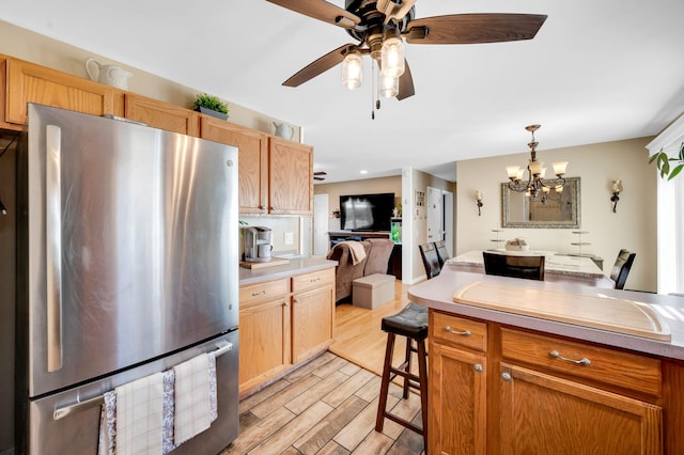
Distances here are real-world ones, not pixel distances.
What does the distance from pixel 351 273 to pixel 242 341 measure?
2388mm

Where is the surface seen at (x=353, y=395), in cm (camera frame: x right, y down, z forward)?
(8, 124, 205)

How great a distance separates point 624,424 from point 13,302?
2.78 m

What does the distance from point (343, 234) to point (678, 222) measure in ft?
18.9

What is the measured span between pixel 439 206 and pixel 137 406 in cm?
673

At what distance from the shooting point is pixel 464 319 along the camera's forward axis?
123 cm

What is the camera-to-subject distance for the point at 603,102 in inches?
102

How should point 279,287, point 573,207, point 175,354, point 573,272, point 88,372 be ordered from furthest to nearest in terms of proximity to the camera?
point 573,207
point 573,272
point 279,287
point 175,354
point 88,372

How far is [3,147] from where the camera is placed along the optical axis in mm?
1479

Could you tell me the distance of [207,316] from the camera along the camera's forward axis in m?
1.45

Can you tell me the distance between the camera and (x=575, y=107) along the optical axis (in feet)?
8.85

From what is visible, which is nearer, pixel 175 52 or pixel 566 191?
pixel 175 52

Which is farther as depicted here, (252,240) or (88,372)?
(252,240)

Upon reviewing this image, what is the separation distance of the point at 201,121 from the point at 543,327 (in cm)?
236

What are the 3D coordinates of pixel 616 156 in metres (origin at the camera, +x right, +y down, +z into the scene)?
(3.75, -0.97, 3.80)

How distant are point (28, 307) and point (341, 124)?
289cm

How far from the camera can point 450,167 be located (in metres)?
5.62

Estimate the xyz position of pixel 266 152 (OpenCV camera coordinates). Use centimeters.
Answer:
(-67, -67, 247)

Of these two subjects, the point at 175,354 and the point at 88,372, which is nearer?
the point at 88,372

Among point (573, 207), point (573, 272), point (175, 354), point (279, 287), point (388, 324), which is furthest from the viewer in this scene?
point (573, 207)

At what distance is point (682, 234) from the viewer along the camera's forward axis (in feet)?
10.3

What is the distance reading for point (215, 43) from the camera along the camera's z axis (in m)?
1.74

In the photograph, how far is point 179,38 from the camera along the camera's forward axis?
170cm
